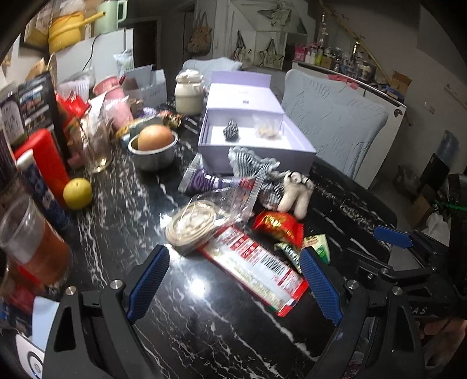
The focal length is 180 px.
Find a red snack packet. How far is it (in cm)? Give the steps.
Pixel: (281, 225)
Endpoints: (276, 238), (286, 212)
Span in pixels = sqrt((286 - 276)^2 + (238 - 212)^2) = 28 px
Actual span: about 3.6 cm
Distance from the camera = focal length * actual span / span in pixels = 180 * 3.6 / 28 = 23.1 cm
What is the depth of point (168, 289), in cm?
17.4
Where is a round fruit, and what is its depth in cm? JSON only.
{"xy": [78, 191], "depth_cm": 21.1}
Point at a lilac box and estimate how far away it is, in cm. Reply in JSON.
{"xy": [240, 96], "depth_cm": 49.7}
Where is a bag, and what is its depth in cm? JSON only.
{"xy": [198, 45], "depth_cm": 159.9}
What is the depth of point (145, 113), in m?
0.480
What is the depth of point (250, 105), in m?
0.464
